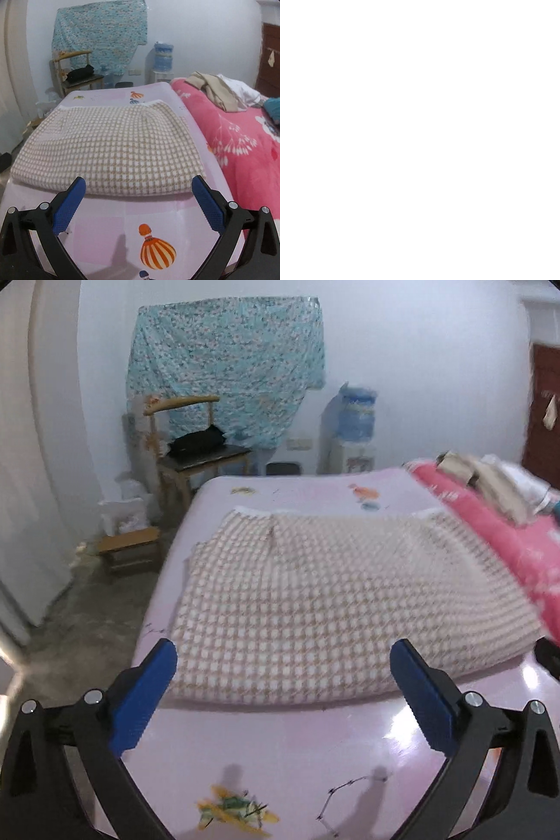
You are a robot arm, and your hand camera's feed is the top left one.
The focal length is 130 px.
Of the spot at pixel (132, 252) and the spot at pixel (145, 60), which sits deeper in the scene?
1: the spot at pixel (145, 60) 2: the spot at pixel (132, 252)

1: the spot at pixel (145, 60)

Looking at this photo, what's the depth of the spot at pixel (118, 31)?
1: 49.2 inches 2: 500.2 inches 3: 230.9 inches 4: 106.6 inches

1: 49.2 inches

The spot at pixel (161, 218) from the spot at pixel (76, 217), distance?
1: 2.1 inches 2: 3.3 inches 3: 1.4 inches 4: 5.0 inches

4: 5.0 inches

In this photo, does the spot at pixel (214, 177) lie less than 20 inches from the point the shot was taken from?
1: No 2: Yes

2: Yes

